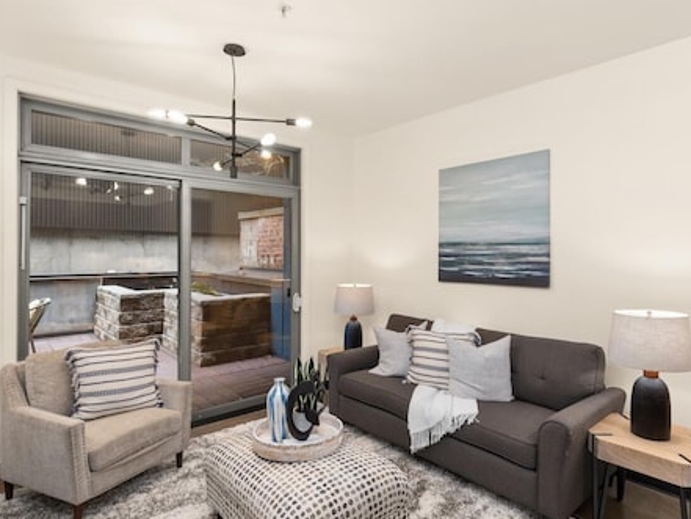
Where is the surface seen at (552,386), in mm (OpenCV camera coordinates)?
(1350, 825, 2760)

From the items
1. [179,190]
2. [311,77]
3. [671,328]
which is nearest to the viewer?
[671,328]

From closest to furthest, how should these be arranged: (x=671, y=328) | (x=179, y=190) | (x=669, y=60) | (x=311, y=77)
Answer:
(x=671, y=328) < (x=669, y=60) < (x=311, y=77) < (x=179, y=190)

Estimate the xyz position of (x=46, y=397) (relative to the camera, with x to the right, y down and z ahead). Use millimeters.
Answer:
(-1783, 828, 2823)

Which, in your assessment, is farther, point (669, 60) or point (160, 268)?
point (160, 268)

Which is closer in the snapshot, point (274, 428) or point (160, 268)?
point (274, 428)

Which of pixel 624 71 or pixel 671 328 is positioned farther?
pixel 624 71

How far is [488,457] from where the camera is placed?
2.50 meters

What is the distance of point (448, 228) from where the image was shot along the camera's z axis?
3.85 meters

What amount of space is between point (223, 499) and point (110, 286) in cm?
209

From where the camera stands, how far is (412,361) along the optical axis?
331 centimetres

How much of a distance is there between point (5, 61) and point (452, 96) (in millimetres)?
3154

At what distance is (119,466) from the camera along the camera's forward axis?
2.64 m

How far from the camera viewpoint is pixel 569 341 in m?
2.99

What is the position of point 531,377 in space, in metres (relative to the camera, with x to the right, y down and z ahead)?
(1.27, 0.79, 2.88)

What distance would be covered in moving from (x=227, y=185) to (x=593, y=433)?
11.3 ft

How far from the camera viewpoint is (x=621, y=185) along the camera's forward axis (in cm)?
276

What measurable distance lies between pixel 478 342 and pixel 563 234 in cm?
101

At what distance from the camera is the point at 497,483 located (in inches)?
96.5

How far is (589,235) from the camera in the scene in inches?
115

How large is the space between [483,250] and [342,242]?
5.69 ft

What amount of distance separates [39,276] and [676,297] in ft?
14.0

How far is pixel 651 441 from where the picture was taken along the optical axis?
213 cm
